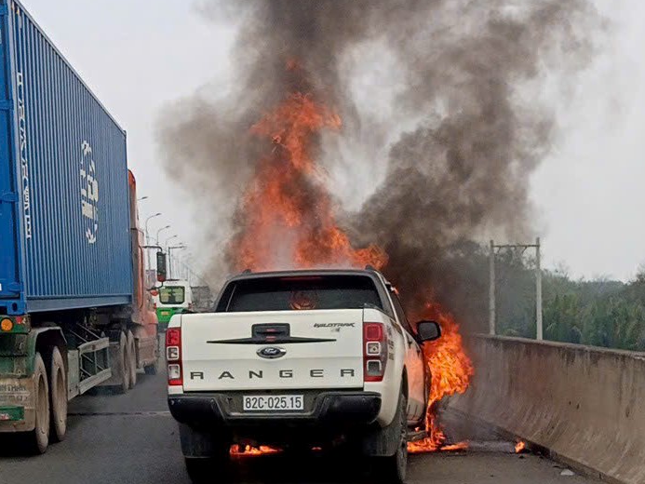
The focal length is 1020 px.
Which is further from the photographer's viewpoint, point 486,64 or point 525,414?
point 486,64

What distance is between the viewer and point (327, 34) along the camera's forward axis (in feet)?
59.4

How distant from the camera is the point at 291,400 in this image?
7.79m

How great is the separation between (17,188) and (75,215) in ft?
9.97

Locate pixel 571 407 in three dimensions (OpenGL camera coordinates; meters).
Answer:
(2.28, -1.51, -9.35)

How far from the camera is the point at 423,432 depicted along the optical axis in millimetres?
9375

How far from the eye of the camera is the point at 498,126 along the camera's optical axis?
17.5 metres

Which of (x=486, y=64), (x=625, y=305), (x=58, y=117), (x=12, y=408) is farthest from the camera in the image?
(x=625, y=305)

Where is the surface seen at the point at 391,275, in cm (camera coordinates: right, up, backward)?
(120, -58, -1782)

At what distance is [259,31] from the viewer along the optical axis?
18.3 metres

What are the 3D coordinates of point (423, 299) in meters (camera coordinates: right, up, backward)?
(1.72, -0.97, -17.32)

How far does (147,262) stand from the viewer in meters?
21.2

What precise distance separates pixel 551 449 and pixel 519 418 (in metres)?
1.28

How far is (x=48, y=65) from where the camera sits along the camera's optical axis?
11.3 metres

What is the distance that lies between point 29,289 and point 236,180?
1046cm

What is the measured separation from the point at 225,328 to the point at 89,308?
23.9 feet

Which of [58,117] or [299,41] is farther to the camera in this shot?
[299,41]

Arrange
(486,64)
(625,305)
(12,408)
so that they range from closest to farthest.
(12,408) < (486,64) < (625,305)

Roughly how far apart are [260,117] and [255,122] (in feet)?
0.60

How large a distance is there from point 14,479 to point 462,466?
3.87 m

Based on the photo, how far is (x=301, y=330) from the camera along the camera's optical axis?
784 centimetres

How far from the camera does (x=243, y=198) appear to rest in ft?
66.0
